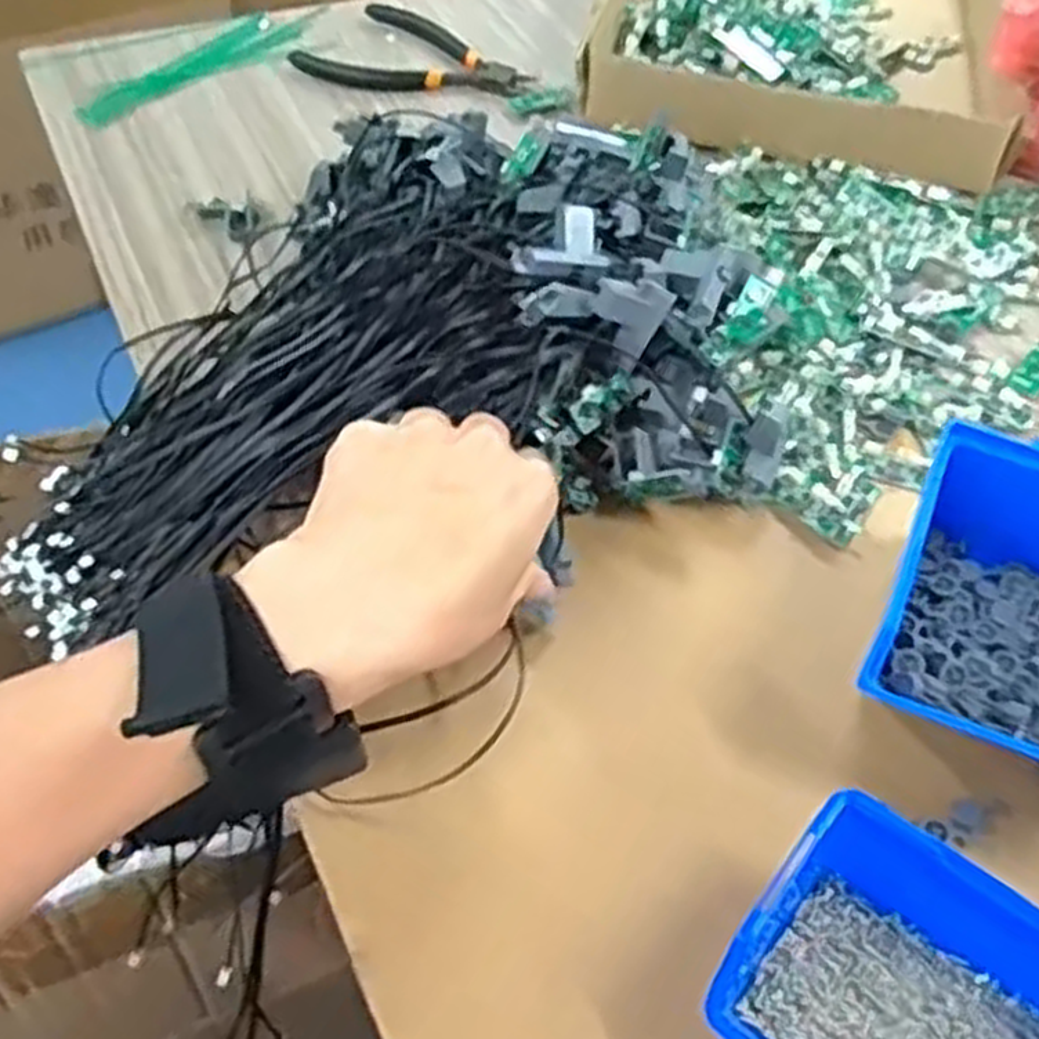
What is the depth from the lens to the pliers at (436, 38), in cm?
73.7
